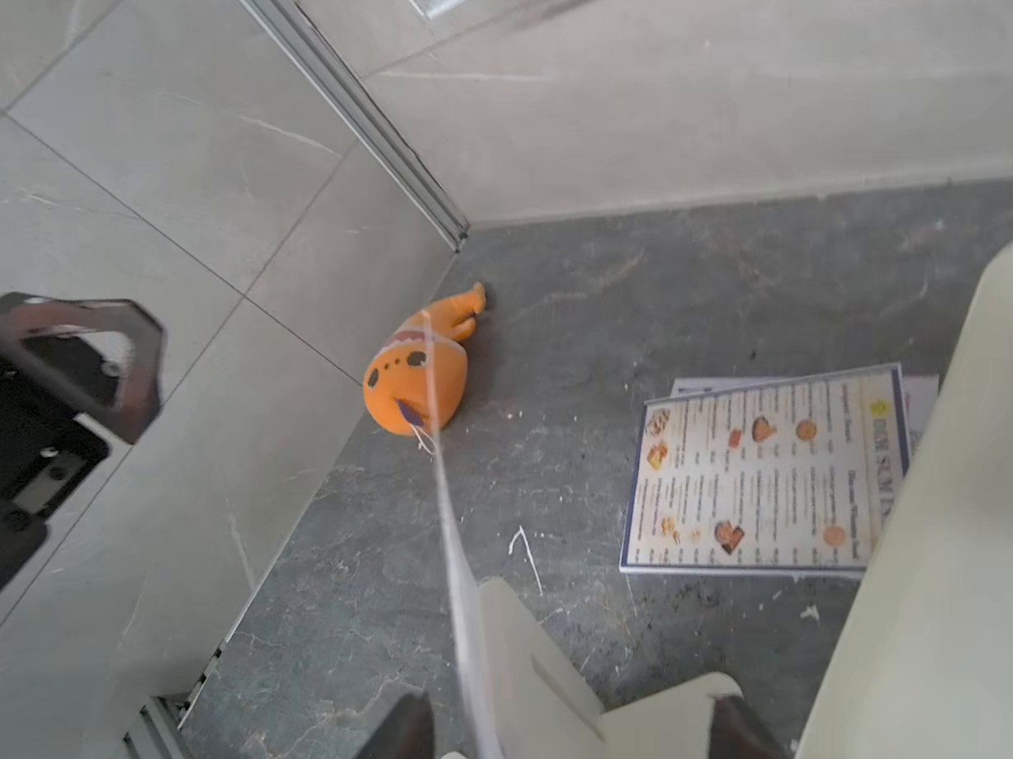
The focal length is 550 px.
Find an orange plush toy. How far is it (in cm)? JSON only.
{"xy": [395, 379], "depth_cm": 57.7}
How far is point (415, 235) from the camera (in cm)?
86.8
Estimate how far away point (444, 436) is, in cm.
63.1
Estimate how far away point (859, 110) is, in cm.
46.7
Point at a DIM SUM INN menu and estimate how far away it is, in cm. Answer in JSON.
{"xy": [769, 469], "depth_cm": 41.3}
